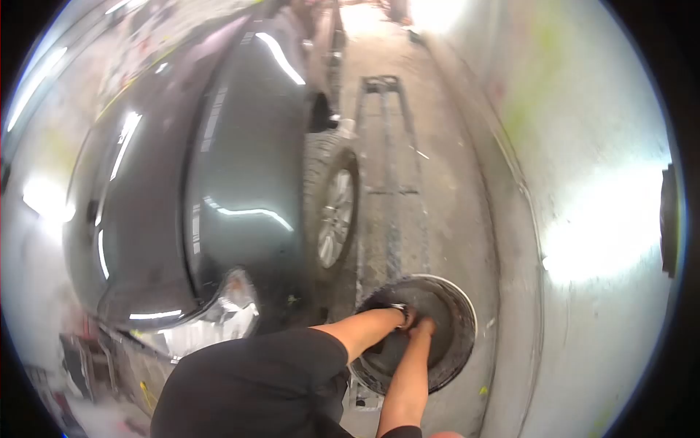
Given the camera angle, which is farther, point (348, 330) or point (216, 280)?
point (216, 280)

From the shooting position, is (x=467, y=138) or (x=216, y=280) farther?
(x=467, y=138)

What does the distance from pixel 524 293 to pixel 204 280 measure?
1.17m

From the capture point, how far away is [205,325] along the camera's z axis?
0.43 metres

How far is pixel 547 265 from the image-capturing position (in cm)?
52.3

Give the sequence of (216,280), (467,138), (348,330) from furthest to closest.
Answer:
(467,138) > (216,280) > (348,330)

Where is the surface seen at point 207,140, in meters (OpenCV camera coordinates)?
(-0.229, -0.146, 0.339)

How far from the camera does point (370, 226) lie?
1354mm

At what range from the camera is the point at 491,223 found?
109.3 centimetres

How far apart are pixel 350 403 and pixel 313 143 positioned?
0.94m

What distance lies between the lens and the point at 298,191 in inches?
19.12

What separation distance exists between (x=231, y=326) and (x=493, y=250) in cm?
131.7

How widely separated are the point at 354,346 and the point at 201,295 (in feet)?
0.90

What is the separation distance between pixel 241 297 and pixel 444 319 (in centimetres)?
54.2

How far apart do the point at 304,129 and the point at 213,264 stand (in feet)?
1.20

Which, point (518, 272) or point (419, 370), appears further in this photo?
point (518, 272)

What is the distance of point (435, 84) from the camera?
56.25 inches

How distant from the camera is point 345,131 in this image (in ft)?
5.10

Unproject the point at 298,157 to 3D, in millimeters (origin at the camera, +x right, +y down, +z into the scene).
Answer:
(-80, -144, 484)

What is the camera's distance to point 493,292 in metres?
0.97

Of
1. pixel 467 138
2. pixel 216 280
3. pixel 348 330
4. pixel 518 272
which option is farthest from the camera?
pixel 467 138

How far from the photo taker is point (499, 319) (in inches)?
34.37

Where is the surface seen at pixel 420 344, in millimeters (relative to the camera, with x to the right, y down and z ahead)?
(204, 288, 441)
